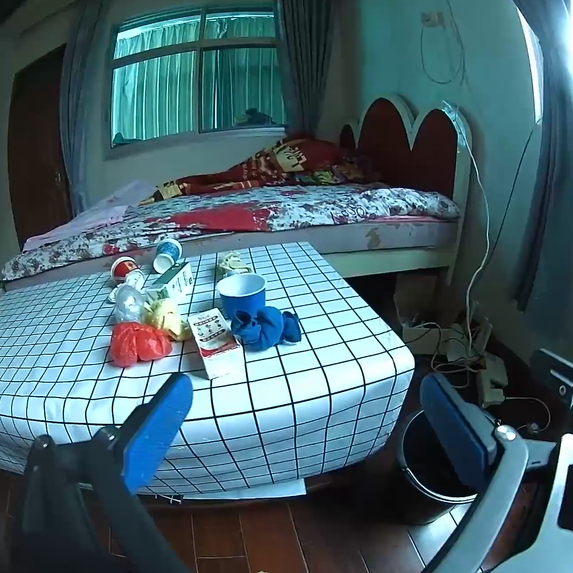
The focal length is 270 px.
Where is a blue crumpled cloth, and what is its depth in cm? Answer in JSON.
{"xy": [268, 330], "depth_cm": 34.5}
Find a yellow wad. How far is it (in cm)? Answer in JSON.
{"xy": [165, 319], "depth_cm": 36.7}
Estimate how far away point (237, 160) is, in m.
1.928
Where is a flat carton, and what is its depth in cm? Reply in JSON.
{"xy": [216, 346], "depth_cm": 32.5}
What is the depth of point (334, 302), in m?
0.467
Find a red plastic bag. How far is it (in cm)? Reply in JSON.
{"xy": [139, 344], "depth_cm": 31.8}
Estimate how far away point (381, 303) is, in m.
1.212
